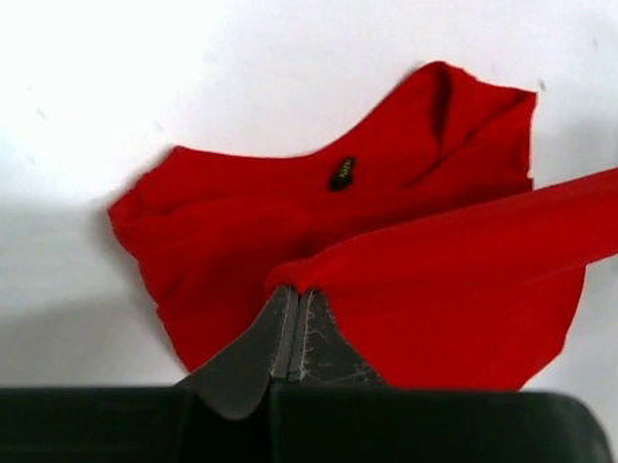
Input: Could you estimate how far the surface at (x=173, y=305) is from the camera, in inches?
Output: 8.6 inches.
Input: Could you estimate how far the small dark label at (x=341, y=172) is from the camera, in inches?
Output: 10.2 inches.
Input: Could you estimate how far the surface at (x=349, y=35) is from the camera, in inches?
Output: 10.1 inches.
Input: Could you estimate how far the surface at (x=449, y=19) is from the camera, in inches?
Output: 11.5 inches.
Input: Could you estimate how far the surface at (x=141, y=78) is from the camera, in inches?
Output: 8.0 inches.
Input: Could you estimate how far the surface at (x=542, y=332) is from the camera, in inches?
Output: 14.6 inches.
